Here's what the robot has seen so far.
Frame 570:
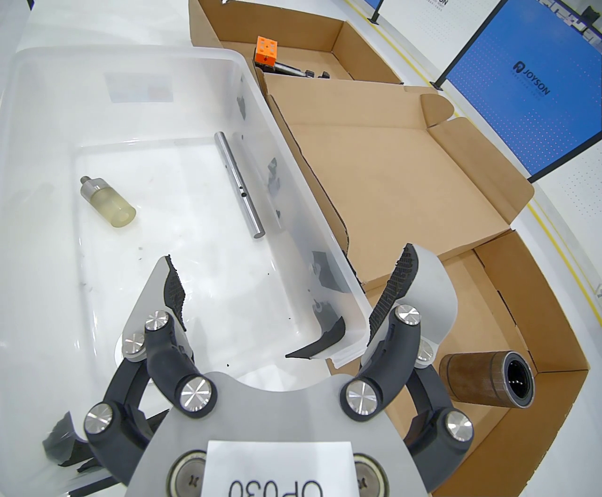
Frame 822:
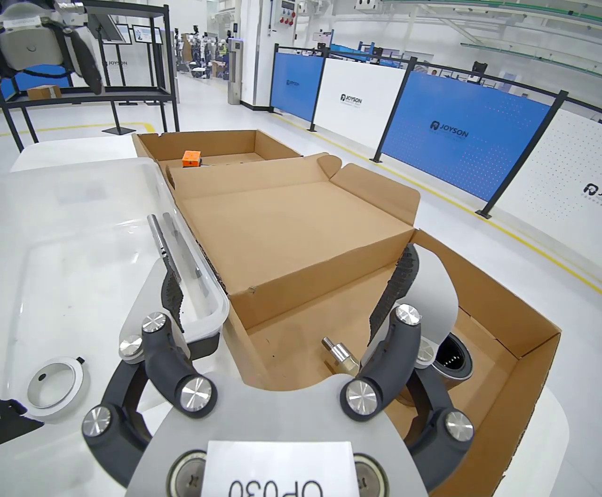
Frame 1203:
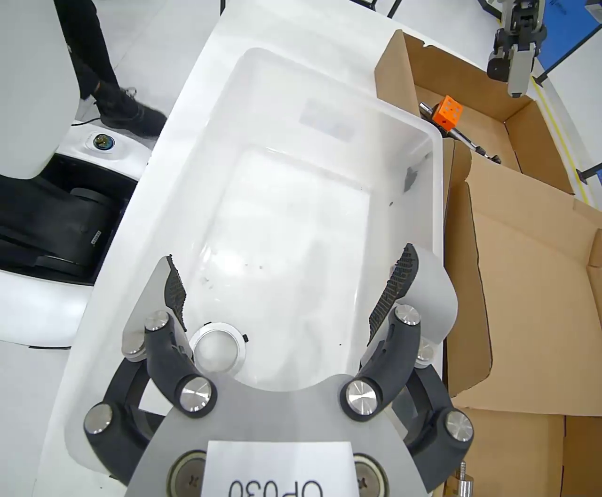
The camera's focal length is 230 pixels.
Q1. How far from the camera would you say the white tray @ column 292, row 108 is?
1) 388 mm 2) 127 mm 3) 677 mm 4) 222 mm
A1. 4

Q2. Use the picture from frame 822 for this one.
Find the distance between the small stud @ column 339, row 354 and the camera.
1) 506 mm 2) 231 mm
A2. 2

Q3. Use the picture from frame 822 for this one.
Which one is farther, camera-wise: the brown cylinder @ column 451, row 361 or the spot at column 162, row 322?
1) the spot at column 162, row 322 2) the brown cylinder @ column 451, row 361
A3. 2

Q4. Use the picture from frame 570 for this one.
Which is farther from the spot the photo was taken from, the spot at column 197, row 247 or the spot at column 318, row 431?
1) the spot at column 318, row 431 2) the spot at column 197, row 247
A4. 2

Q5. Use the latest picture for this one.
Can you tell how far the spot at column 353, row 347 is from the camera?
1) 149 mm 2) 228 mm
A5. 2

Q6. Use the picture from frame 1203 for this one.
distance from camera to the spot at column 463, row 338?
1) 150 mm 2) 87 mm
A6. 1

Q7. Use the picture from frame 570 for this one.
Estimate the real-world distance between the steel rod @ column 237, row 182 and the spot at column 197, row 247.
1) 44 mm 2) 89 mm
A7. 2

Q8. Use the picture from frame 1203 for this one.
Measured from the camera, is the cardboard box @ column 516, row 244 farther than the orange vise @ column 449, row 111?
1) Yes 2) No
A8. 2

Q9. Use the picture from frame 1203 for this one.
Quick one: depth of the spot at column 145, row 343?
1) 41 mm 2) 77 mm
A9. 2

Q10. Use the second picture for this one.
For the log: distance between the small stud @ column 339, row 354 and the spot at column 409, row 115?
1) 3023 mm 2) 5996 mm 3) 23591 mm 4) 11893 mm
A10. 1

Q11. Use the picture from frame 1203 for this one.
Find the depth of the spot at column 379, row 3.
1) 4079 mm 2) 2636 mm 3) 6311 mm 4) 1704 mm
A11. 4

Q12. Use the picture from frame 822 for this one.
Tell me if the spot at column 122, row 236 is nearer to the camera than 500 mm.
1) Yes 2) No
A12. 1

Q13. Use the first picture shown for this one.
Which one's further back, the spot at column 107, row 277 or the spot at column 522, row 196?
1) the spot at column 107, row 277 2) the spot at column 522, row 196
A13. 2

